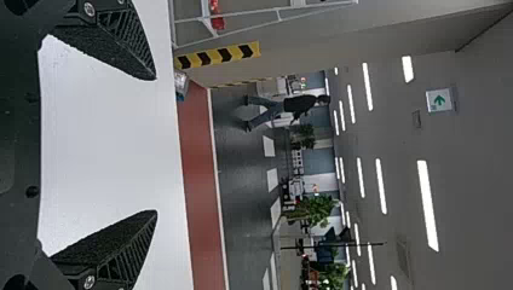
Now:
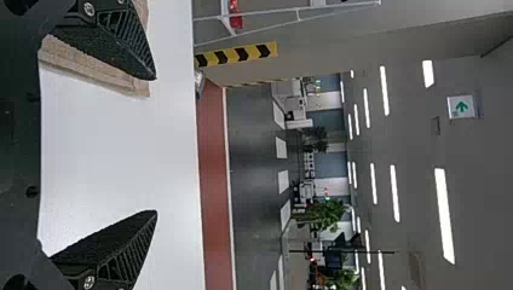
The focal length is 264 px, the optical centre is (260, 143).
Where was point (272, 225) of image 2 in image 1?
[263, 223]
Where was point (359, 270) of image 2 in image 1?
[350, 263]
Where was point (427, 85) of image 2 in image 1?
[407, 80]
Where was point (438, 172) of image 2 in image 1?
[420, 164]
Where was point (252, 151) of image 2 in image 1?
[239, 151]
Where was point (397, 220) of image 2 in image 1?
[384, 212]
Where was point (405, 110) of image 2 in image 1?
[388, 105]
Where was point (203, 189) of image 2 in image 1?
[192, 190]
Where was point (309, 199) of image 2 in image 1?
[298, 196]
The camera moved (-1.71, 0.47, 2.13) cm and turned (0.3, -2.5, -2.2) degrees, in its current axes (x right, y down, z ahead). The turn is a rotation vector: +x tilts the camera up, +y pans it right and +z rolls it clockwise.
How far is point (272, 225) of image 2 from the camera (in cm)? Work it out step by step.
Match in image 1: (263, 223)
Lens distortion: small
Corrected for the turn = (263, 223) rotated by (-0.3, 2.5, 2.2) degrees = (271, 225)
Parallax in x = 271 - 272 = -1 px, too small to triangulate
Depth by eye ≈ 551.3 cm
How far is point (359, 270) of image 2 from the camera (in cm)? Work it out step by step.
Match in image 1: (350, 263)
Lens distortion: small
Corrected for the turn = (350, 263) rotated by (-0.3, 2.5, 2.2) degrees = (358, 270)
Parallax in x = 358 - 359 = -1 px, too small to triangulate
Depth by eye ≈ 1029.6 cm
